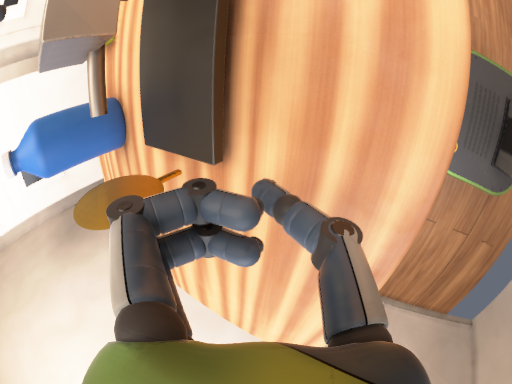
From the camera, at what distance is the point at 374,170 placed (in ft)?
0.436

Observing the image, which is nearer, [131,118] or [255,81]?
[255,81]

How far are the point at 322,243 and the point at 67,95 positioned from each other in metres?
1.483

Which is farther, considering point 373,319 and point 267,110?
point 267,110

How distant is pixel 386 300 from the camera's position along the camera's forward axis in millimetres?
1074

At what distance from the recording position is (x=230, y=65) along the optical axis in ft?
0.512

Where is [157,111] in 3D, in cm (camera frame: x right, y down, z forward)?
(-11.2, -9.1, 19.7)

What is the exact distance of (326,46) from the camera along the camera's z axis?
0.112 m

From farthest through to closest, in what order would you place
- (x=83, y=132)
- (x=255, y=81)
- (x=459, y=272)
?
(x=459, y=272), (x=83, y=132), (x=255, y=81)

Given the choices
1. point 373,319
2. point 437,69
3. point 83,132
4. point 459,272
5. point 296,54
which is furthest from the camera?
point 459,272

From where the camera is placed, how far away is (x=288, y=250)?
0.212 metres

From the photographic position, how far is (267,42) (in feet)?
0.429

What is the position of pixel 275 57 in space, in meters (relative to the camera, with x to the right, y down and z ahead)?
(0.015, -0.106, 0.134)

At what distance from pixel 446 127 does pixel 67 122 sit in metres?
0.437

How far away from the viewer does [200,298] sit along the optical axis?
43.5cm

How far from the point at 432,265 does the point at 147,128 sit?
1.464 m

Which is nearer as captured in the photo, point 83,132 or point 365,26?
point 365,26

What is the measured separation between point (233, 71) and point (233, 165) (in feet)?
0.305

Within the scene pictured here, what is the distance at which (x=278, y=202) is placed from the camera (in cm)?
10.5

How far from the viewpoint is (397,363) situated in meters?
0.024

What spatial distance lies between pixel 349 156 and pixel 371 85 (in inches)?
2.21

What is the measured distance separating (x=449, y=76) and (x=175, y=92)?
232 millimetres

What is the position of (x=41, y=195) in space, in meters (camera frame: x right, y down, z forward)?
(-1.359, 0.022, 0.751)
